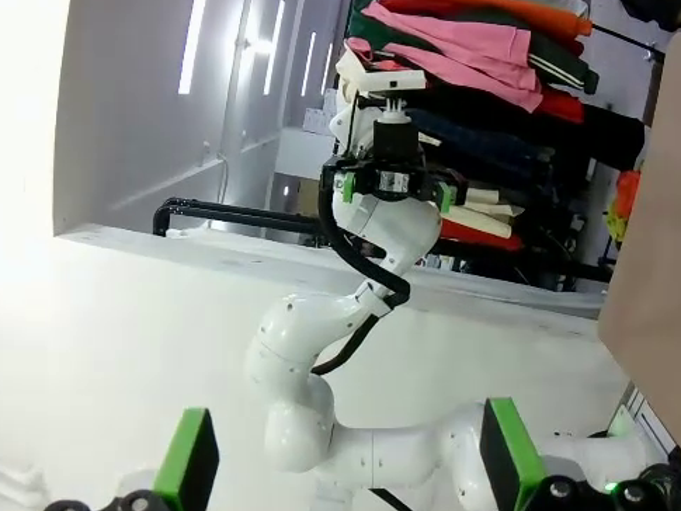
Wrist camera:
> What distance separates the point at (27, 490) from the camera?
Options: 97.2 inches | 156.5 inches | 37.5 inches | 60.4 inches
97.2 inches
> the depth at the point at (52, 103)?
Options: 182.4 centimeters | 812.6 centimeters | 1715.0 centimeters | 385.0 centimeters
182.4 centimeters
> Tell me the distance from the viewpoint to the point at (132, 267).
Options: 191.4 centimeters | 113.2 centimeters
191.4 centimeters
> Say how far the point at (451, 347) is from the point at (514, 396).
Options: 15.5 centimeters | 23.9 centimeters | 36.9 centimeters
36.9 centimeters
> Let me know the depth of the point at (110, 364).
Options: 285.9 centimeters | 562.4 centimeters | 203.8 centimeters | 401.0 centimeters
203.8 centimeters
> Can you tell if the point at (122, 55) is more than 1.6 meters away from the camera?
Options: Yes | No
Yes
